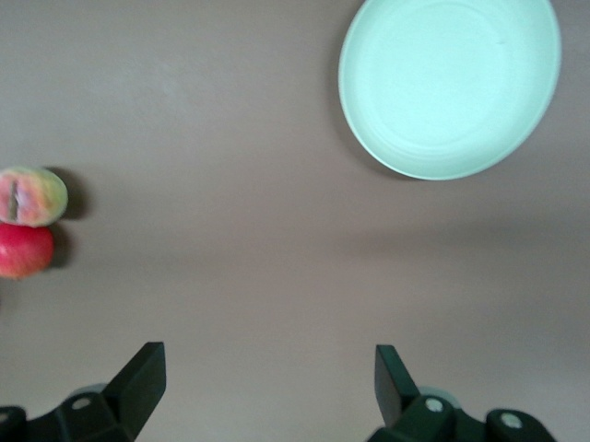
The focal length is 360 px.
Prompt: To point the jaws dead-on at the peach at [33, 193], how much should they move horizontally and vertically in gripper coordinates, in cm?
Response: The alignment correction needed for the peach at [33, 193] in the end effector's frame is 30.1 cm to the left and 6.4 cm up.

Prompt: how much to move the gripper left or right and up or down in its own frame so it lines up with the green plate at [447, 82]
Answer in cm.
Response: The gripper should go 18.3 cm to the right and 19.0 cm up.

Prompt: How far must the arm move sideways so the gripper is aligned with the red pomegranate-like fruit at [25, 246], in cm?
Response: It's 33.3 cm to the left.

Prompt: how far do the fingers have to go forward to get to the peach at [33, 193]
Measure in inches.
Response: I'd say 10.6 in.

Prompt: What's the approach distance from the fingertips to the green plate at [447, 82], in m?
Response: Around 0.259 m forward.

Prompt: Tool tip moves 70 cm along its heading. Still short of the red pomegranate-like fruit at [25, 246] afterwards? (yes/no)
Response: No.

